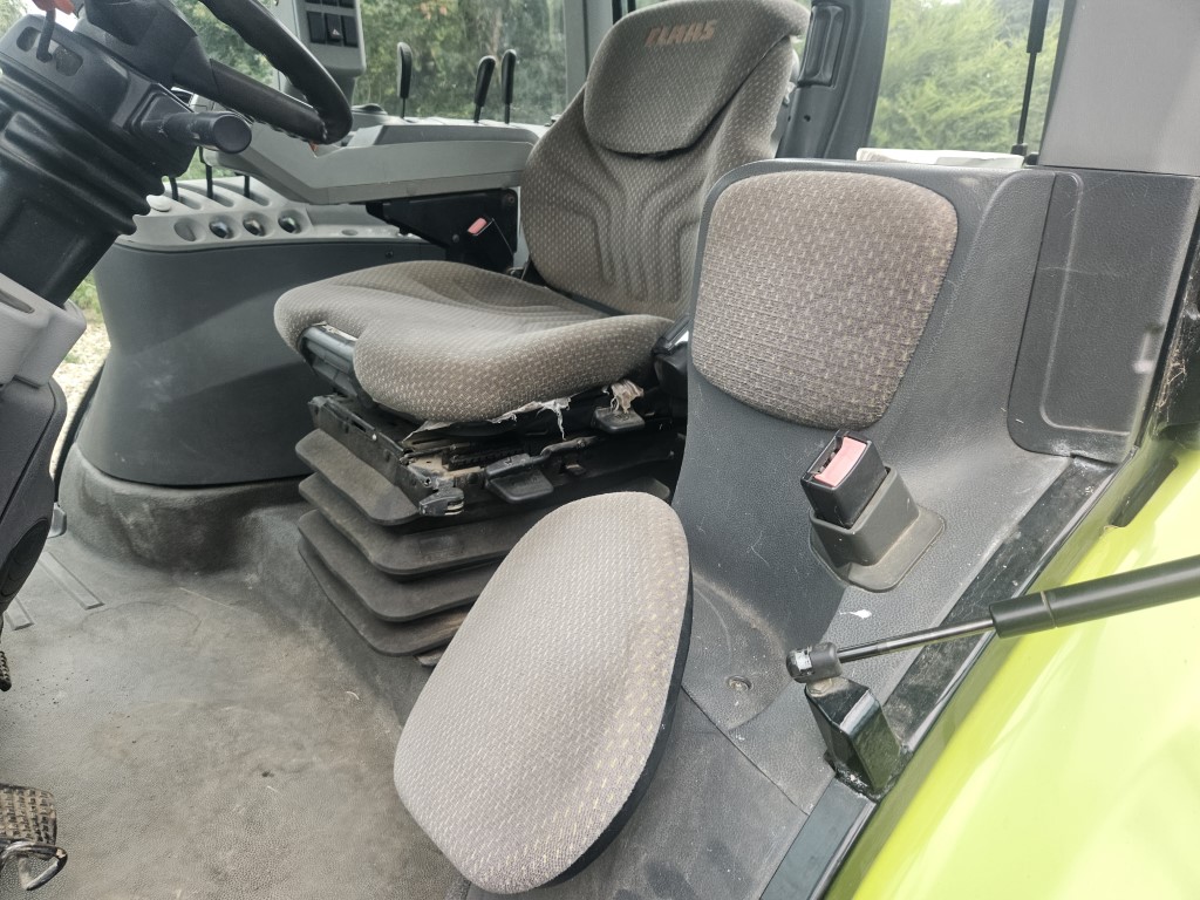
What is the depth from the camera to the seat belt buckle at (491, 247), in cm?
145.6
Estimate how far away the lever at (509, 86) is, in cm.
167.0
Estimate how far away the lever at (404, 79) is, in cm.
157.0
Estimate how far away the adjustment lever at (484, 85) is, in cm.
165.0
